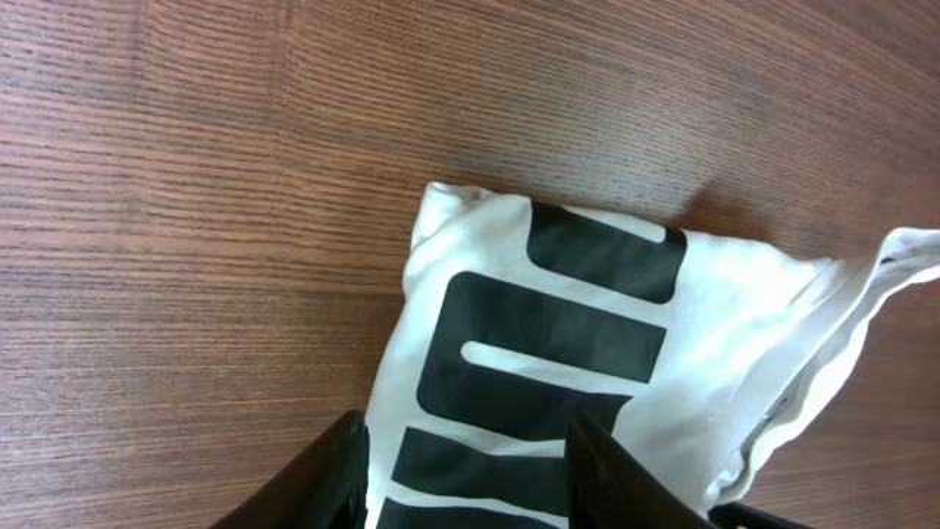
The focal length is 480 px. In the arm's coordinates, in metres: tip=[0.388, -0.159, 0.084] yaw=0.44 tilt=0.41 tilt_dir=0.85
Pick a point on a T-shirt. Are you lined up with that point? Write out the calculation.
T-shirt: at (614, 318)
Where the gripper would land: (372, 284)
Offset right in the image: about 0.077 m
Offset up in the image: about -0.006 m
Image right, in the arm's axes = (cos(yaw), sin(yaw)) = (cos(0.44), sin(0.44)) = (0.905, 0.426)
Image up, in the arm's axes = (-sin(yaw), cos(yaw)) = (-0.426, 0.905)
Move = offset right * image right + offset up * image up = 0.077 * (0.905, 0.426) + (-0.006) * (-0.426, 0.905) = (0.072, 0.027) m
Target = tip + move = (0.388, -0.159) + (0.072, 0.027) = (0.460, -0.132) m
Length of the move = sqrt(0.072^2 + 0.027^2) = 0.077 m
Lined up (within 0.02 m)? 0.077 >= 0.02, so no
